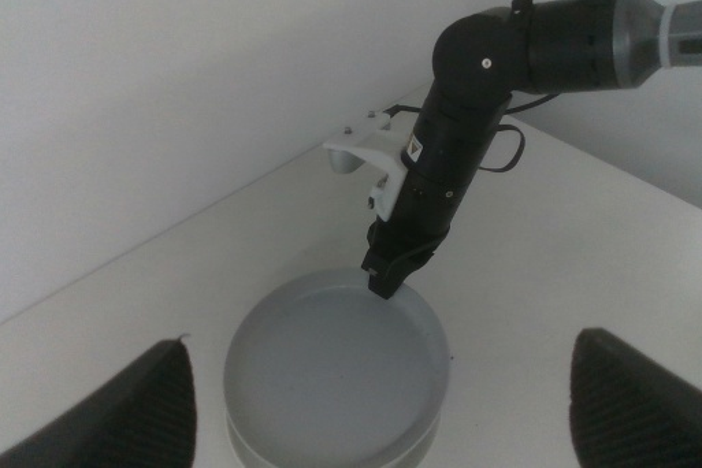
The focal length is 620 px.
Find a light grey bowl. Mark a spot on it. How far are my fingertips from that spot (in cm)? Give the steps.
Where the fingertips would meet: at (381, 383), depth ≈ 11.9 cm
Light grey bowl: at (338, 363), depth ≈ 52.0 cm
Forward = object depth - fingertip depth = 52.0 - 11.9 = 40.1 cm
Right of the fingertips ≈ -2.2 cm
Down from the fingertips ≈ 8.7 cm
Total distance = √(forward² + right² + down²) = √(40.1² + (-2.2)² + 8.7²) = 41.1 cm
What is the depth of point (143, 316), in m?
0.65
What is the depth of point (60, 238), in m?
0.62
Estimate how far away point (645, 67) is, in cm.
34.0
